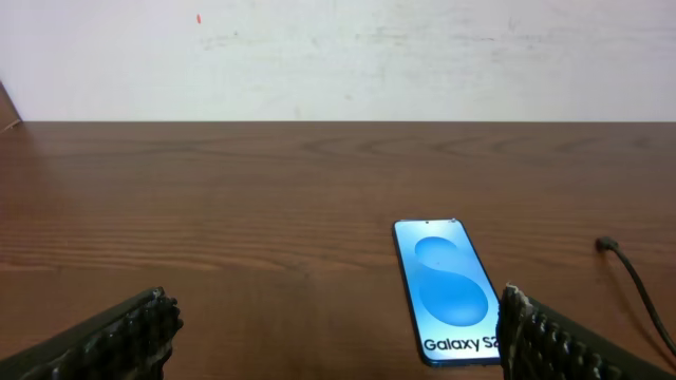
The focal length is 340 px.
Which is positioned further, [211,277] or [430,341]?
[211,277]

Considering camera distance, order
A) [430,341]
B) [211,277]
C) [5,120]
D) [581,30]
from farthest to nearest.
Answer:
[5,120], [581,30], [211,277], [430,341]

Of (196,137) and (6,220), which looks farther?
(196,137)

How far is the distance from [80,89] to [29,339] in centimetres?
46.5

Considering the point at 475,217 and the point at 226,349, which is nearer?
the point at 226,349

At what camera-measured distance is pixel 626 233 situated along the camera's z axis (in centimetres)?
36.2

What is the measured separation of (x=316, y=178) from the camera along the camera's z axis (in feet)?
1.486

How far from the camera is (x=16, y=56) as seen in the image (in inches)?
21.33

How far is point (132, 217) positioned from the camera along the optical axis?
38.5 cm

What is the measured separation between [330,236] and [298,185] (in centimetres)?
10.7

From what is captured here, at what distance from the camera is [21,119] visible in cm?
60.2

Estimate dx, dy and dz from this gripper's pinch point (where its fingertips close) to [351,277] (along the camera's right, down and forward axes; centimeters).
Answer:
(1.1, 4.5, 21.9)

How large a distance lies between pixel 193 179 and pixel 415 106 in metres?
0.377

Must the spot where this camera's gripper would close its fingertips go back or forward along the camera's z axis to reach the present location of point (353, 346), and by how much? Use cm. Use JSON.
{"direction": "forward", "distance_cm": 16.1}

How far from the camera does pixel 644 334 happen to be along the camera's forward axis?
26.4 centimetres

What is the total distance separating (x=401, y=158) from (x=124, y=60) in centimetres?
46.9

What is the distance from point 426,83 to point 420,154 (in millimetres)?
143

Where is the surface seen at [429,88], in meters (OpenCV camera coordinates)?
(0.149, -0.172, 0.576)

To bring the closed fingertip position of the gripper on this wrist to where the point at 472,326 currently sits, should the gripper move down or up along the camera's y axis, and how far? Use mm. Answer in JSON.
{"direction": "down", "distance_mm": 71}

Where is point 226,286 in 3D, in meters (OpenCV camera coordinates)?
(-0.101, 0.086, 0.304)

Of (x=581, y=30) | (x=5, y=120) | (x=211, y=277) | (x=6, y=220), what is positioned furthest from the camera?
(x=5, y=120)

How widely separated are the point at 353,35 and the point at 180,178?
33.2 centimetres

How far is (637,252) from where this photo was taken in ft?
1.108

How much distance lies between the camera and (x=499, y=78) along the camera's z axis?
22.40 inches

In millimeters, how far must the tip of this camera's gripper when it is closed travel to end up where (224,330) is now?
209

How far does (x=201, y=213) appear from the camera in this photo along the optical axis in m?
0.390

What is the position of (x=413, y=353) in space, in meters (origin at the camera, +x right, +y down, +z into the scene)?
(0.054, 0.120, 0.253)
